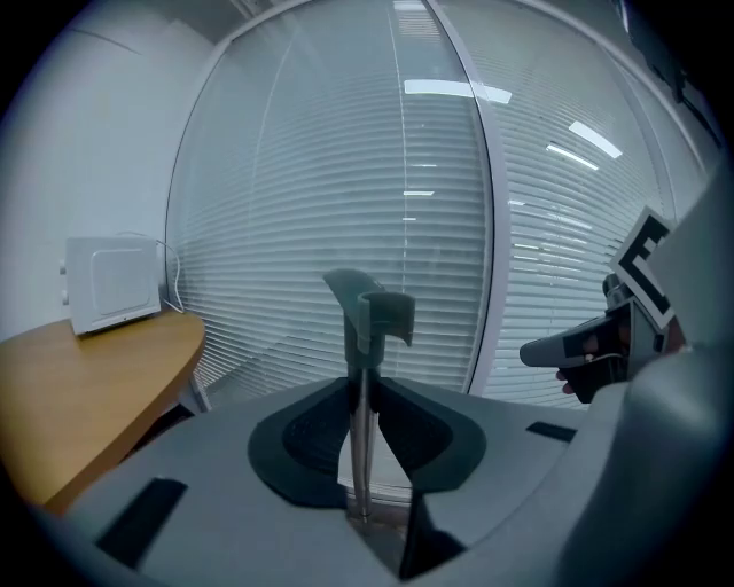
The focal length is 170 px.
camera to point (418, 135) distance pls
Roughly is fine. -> I'd estimate 266 millimetres.
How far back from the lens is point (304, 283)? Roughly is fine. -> Maybe 357 millimetres.
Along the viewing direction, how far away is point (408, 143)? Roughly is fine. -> It's 273 millimetres away.
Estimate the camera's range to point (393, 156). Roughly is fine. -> Its depth is about 283 millimetres.
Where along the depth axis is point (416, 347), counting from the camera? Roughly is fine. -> I'd estimate 328 millimetres.
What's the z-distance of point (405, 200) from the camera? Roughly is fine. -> The depth is 293 millimetres.
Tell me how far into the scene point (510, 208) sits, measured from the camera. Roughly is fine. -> I'd estimate 250 millimetres.
